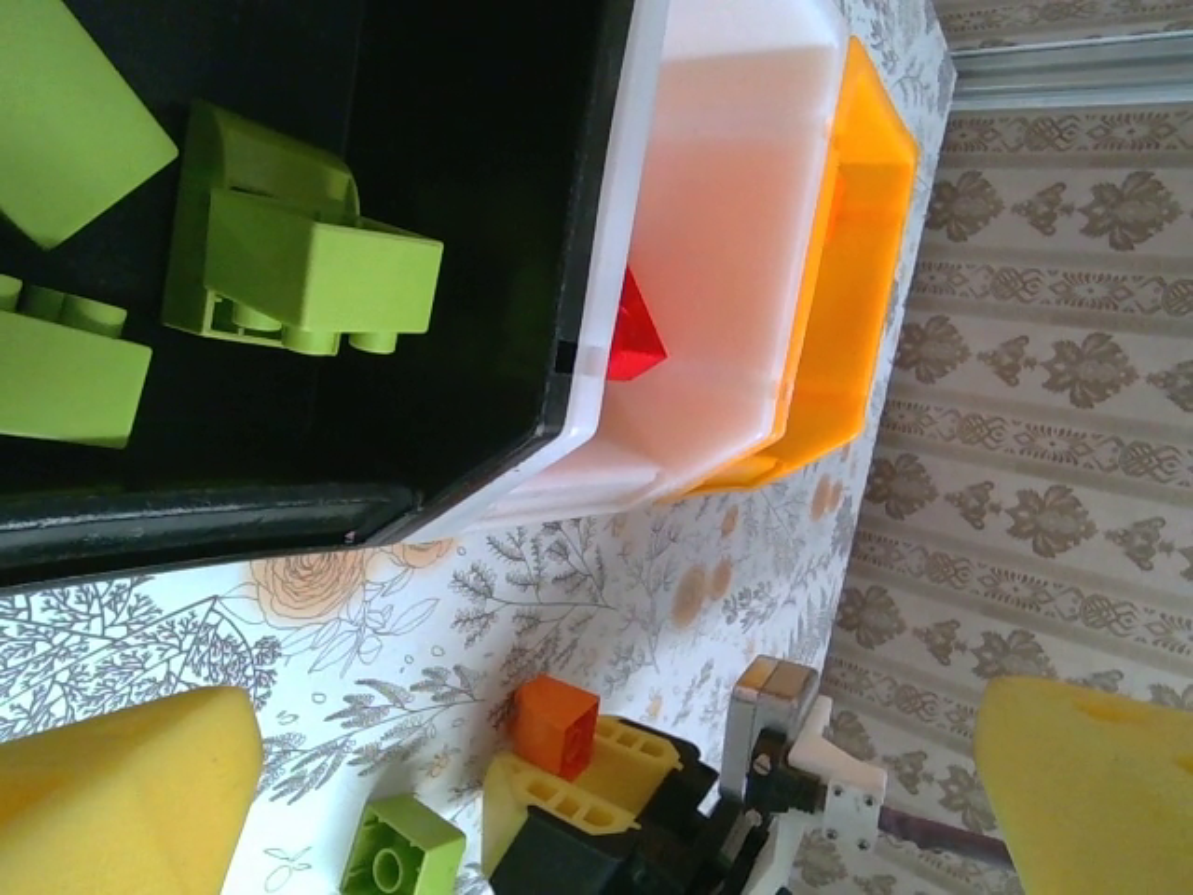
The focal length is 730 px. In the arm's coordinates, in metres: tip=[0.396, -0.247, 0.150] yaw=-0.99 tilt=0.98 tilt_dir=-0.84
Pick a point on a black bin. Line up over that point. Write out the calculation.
Black bin: at (226, 521)
Spot straight below the gripper: (226, 540)
Offset right in the image ≈ -0.001 m
Offset up in the image ≈ 0.006 m
Image right, in the arm's axes = (cos(yaw), sin(yaw)) = (cos(-0.99), sin(-0.99)) = (0.549, -0.836)
Image up, in the arm's axes = (-sin(yaw), cos(yaw)) = (0.836, 0.549)
Move = offset right * image right + offset up * image up = -0.001 * (0.549, -0.836) + 0.006 * (0.836, 0.549) = (0.004, 0.004) m
Goal = tip + move = (0.396, -0.247) + (0.004, 0.004) = (0.400, -0.243) m
Length of the move = sqrt(0.004^2 + 0.004^2) = 0.006 m
Lined up before moving (within 0.02 m)? 0.006 < 0.02, so yes
